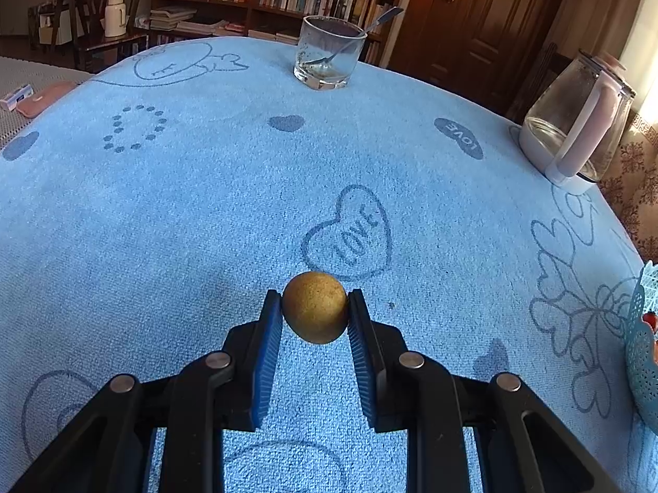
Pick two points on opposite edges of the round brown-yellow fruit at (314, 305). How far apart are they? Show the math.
True size ≈ 2.7 cm
Edge pixels: (314, 271), (314, 343)
Size in pixels = 343 - 271 = 72 px
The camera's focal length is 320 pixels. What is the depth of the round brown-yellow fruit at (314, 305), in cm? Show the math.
Depth = focal length × true size / size in pixels = 320 × 2.7 / 72 = 12.0 cm
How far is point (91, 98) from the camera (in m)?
0.23
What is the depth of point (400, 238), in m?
0.21
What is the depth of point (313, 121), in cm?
29.0
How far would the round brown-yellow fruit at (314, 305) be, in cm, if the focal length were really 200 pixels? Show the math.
Depth = focal length × true size / size in pixels = 200 × 2.7 / 72 = 7.5 cm
